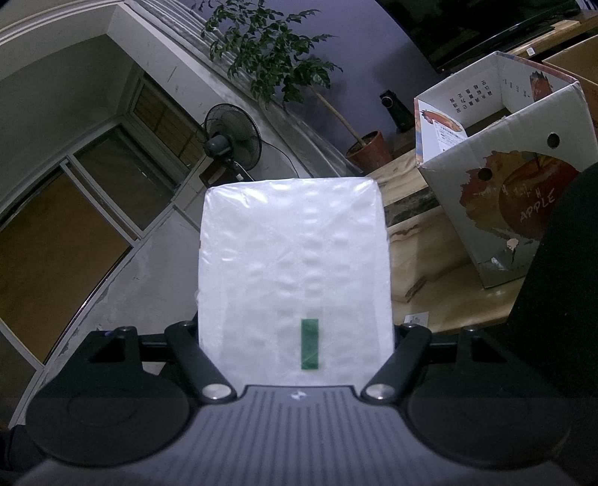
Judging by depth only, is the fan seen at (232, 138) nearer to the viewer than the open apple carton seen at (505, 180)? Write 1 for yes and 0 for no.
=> 0
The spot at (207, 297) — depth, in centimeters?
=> About 9.2 cm.
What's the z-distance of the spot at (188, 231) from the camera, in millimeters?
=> About 2781 mm.
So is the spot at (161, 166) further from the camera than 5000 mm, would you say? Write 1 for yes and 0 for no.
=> 0
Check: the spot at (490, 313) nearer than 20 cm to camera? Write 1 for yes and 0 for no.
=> 0
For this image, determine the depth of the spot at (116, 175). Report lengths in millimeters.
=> About 2567 mm.
